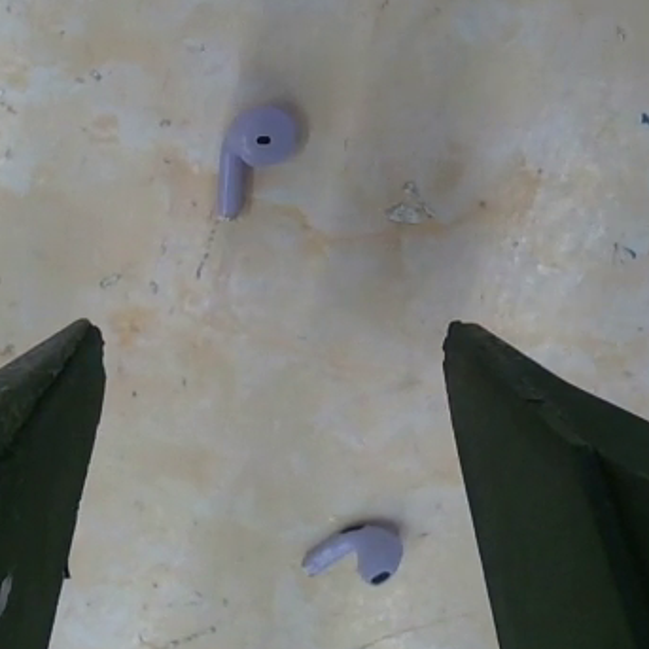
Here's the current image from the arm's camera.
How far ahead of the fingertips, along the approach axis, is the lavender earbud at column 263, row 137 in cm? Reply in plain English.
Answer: Measured along the approach axis, the fingertips are short of the lavender earbud at column 263, row 137 by 5.6 centimeters.
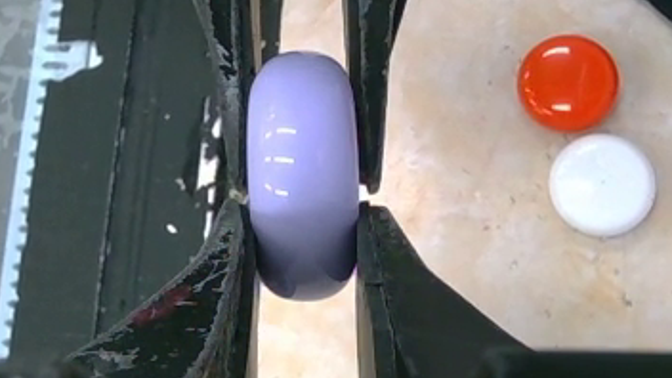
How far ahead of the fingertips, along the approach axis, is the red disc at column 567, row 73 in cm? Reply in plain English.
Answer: Measured along the approach axis, the fingertips are short of the red disc at column 567, row 73 by 17.2 centimeters.
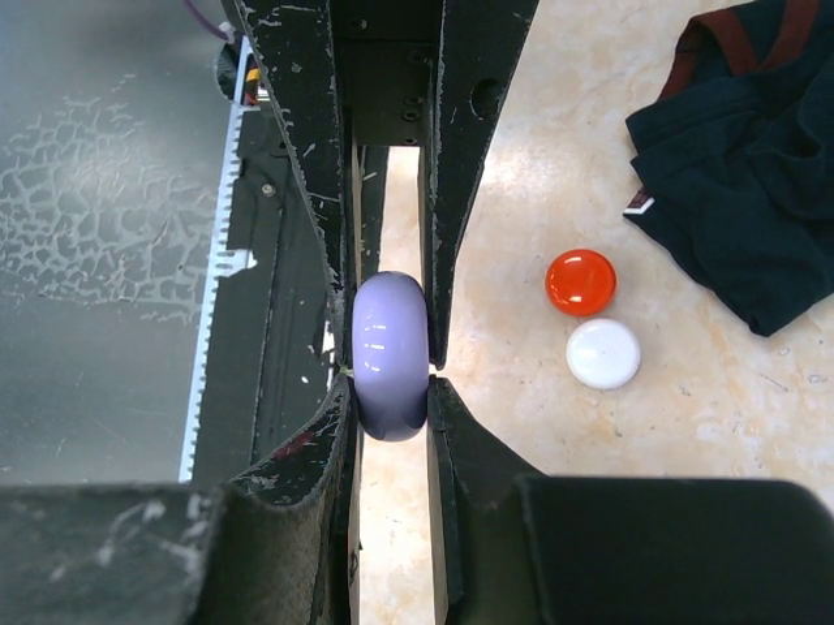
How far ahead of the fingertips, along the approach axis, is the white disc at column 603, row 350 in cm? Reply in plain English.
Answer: Measured along the approach axis, the fingertips are short of the white disc at column 603, row 350 by 12.5 centimeters.
